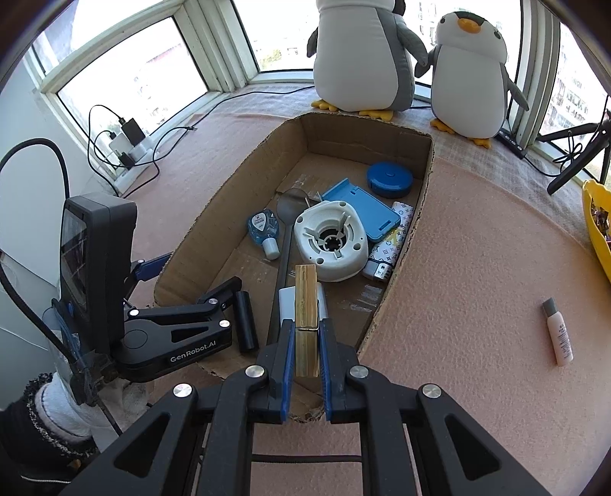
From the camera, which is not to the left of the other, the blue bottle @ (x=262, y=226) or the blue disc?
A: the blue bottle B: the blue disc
B
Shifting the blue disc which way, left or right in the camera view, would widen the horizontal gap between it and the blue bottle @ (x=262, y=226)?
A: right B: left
A
